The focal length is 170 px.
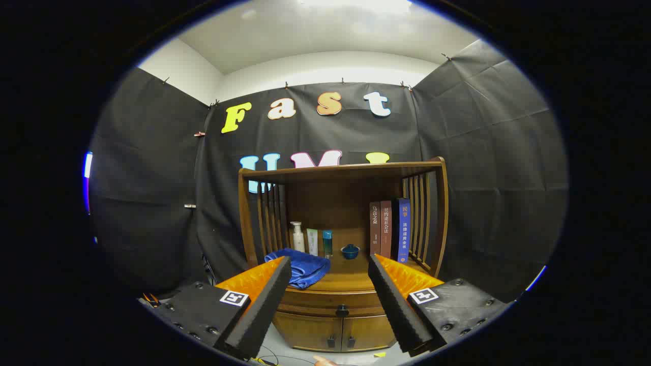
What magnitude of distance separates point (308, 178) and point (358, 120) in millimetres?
920

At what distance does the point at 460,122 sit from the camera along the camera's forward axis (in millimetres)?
731

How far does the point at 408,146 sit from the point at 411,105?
0.519 m

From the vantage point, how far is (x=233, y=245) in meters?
1.117

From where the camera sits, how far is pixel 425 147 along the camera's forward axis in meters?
1.117

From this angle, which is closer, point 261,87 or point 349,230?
point 349,230

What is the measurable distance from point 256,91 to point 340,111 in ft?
2.995

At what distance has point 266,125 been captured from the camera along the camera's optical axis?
3.931 ft

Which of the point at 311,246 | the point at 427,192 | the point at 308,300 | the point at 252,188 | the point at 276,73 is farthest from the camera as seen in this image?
the point at 276,73

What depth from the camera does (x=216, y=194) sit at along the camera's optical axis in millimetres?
1101

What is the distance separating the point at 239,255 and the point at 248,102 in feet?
5.119

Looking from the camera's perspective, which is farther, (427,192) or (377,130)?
(377,130)

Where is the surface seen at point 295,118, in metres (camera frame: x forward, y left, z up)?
(1.208, 0.274, 0.658)

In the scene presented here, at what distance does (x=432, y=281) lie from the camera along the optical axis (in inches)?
3.01

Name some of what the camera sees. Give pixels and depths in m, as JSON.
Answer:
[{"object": "small dark blue lidded bowl", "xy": [351, 251], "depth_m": 0.600}, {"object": "white pump bottle", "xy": [297, 237], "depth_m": 0.644}, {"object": "teal bottle", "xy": [327, 242], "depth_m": 0.639}, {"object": "folded blue towel", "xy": [305, 267], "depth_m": 0.445}, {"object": "drawer", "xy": [325, 304], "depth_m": 0.377}, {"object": "worktop", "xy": [345, 279], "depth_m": 0.446}]

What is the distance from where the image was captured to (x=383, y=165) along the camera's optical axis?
38.1cm

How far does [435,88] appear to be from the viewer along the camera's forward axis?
89.0 centimetres

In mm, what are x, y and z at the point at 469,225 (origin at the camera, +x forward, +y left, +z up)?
(662, -785, -228)
